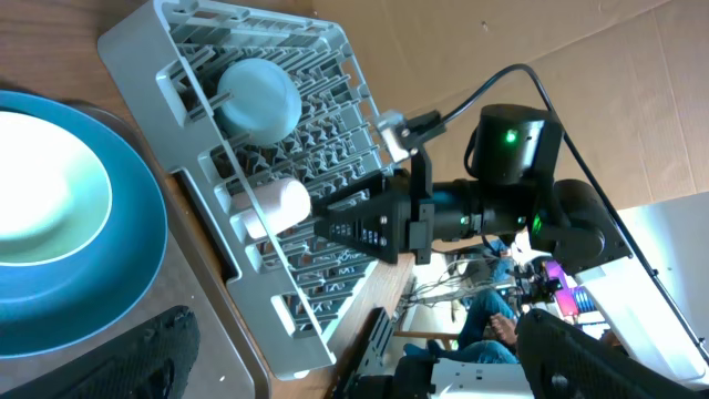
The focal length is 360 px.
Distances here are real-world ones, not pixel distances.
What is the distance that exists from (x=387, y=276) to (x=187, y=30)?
2.070 feet

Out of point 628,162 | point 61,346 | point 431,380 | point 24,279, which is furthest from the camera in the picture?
point 628,162

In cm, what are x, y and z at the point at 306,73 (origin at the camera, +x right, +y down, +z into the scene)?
(-10.3, -25.5, 72.5)

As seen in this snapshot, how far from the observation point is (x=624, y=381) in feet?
0.196

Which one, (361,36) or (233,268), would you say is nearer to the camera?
(233,268)

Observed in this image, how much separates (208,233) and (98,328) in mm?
179

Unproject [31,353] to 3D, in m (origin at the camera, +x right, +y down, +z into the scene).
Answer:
(-0.224, 0.105, 0.246)

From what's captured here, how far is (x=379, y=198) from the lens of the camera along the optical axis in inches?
12.18

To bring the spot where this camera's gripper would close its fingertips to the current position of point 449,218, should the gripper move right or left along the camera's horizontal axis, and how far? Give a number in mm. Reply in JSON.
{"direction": "right", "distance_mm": 85}

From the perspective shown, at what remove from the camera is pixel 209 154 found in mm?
404

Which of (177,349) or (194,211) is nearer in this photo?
(177,349)

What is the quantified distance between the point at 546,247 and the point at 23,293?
1.443 feet

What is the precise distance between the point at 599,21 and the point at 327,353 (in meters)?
0.824

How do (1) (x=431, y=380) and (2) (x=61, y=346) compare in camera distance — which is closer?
(2) (x=61, y=346)

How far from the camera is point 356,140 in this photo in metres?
0.818

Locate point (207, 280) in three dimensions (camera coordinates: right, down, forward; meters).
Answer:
(-0.180, 0.097, 0.431)

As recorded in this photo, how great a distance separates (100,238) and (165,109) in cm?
15.1

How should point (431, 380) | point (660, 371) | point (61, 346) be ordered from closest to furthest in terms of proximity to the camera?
point (61, 346), point (660, 371), point (431, 380)

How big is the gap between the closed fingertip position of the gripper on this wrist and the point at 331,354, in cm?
38.4

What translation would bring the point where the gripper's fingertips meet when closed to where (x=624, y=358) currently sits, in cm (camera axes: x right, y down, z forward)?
(4.9, -0.5, -3.1)

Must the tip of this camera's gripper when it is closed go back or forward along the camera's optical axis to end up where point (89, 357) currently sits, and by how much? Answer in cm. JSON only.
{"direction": "back", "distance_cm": 2.8}

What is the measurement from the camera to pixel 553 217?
0.313 metres

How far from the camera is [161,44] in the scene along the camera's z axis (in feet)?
1.203

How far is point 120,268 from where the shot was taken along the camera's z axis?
0.338 m

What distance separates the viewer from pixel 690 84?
71.6 cm

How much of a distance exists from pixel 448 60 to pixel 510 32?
0.475 feet

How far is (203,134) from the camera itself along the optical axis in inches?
15.35
